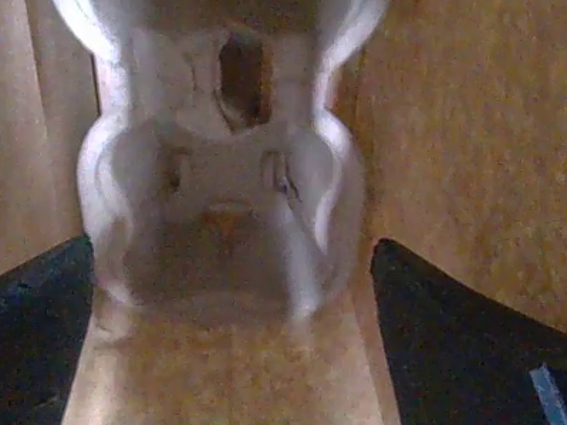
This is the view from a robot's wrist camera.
Work out how far point (442, 277) is from the camera's viewpoint.
1) 11.5 centimetres
2) 6.8 centimetres
3) 2.3 centimetres
4) 4.0 centimetres
Answer:
1
What's the range from the camera to point (441, 408)?
1) 20.5 centimetres
2) 14.4 centimetres
3) 29.2 centimetres
4) 10.1 centimetres
Answer:
4
What's the spatial distance between point (46, 304) and point (465, 348)?
1) 3.6 centimetres
2) 12.4 centimetres
3) 5.4 centimetres
4) 8.2 centimetres
Answer:
4
Which is the closer of the two, point (465, 348) or point (61, 337)?
1) point (465, 348)
2) point (61, 337)
Answer:
1
Let me know the depth of point (529, 327).
1) 9.1 centimetres
2) 5.7 centimetres
Answer:
1
Quick one: depth of point (36, 280)?
1) 6.9 centimetres
2) 11.1 centimetres
Answer:
2
Give me the range from the camera to point (46, 304).
1) 11.5 centimetres
2) 39.6 centimetres
3) 21.3 centimetres
Answer:
1
What's the spatial distance between point (441, 408) and point (442, 277)?
1) 4.9 centimetres
2) 2.6 centimetres
3) 9.2 centimetres
4) 1.4 centimetres
Answer:
2
